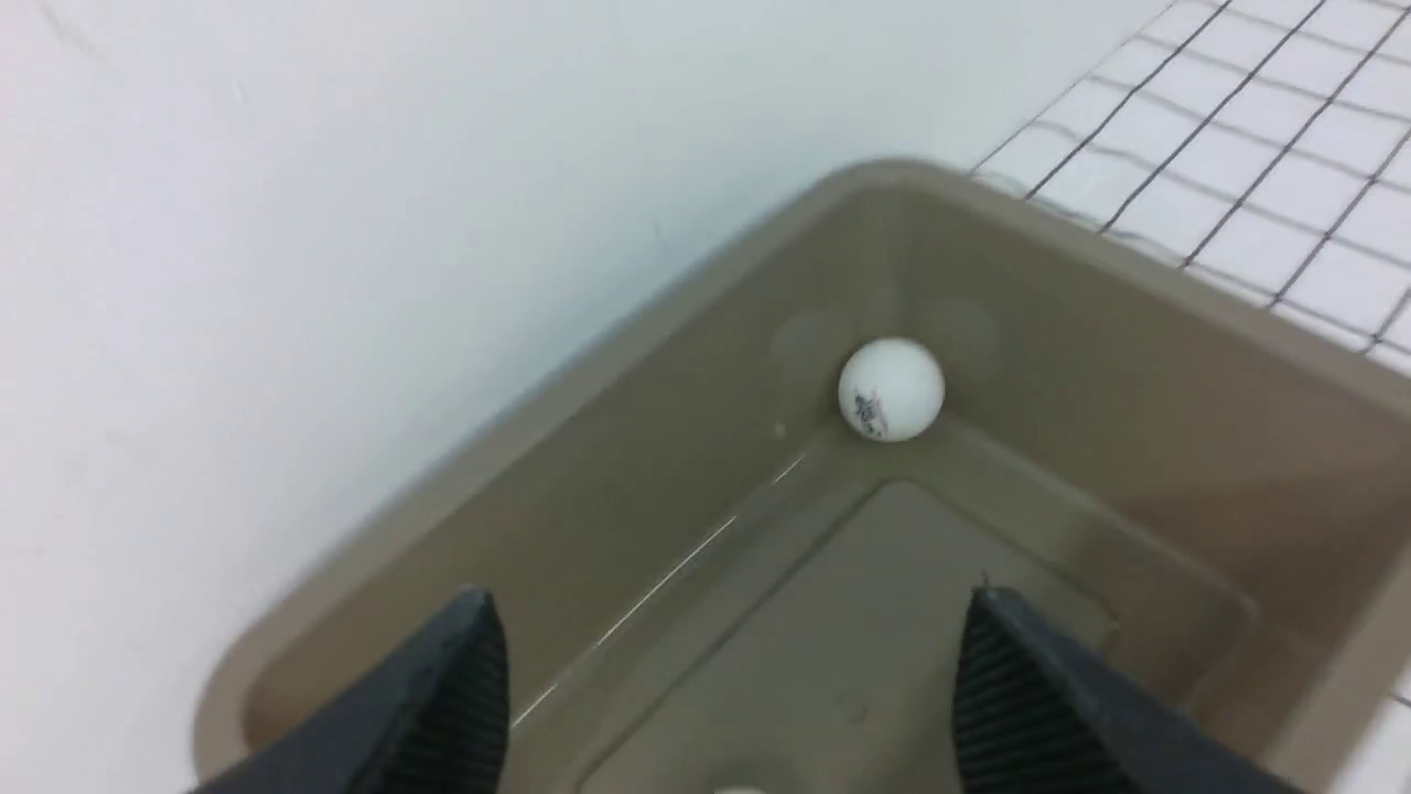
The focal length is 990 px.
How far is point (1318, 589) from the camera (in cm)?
31.1
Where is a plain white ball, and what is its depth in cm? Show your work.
Location: (889, 384)
Edges: (839, 389), (944, 389)
Apparent size = 944 − 839 = 105 px
Actual size ≈ 4.0 cm
Distance from the camera = focal length × actual size ÷ apparent size = 990 × 4.0 ÷ 105 = 37.7 cm
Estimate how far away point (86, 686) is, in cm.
28.3
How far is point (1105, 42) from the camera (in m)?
0.52
